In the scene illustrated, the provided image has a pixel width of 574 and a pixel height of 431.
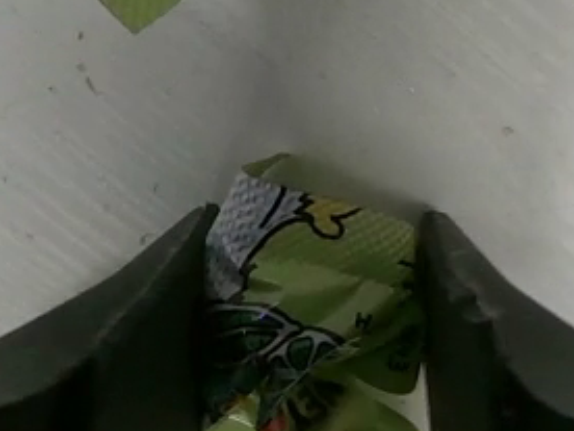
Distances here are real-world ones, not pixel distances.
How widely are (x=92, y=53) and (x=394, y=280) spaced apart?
0.067 m

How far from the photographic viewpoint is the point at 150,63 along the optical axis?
144 millimetres

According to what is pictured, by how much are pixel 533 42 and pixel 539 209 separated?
31 millimetres

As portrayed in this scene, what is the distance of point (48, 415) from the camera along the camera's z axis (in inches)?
2.60

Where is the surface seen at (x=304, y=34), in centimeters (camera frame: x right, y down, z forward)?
(0.3, -3.1, 13.6)

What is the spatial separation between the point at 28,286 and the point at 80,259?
0.048ft

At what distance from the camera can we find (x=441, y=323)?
0.096 meters

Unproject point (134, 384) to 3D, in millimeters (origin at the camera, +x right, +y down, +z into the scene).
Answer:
(-16, 18, 90)

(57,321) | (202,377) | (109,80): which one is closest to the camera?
(57,321)

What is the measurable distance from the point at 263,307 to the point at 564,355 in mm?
52

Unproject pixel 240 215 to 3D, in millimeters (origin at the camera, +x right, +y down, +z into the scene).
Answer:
(-7, 0, 126)

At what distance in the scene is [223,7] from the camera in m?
0.136

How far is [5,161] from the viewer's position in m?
0.160

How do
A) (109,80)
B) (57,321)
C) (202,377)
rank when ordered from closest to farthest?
(57,321) < (202,377) < (109,80)

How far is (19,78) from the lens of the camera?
151 millimetres

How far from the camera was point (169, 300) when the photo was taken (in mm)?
109

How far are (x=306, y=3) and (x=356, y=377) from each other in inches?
2.45

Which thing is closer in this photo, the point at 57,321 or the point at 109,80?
the point at 57,321

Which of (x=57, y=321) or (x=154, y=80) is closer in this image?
(x=57, y=321)

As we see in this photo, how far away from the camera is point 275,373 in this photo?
12.8 centimetres

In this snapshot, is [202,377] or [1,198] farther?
[1,198]

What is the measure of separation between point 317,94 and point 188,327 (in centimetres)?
5.0

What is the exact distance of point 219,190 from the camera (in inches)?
6.07
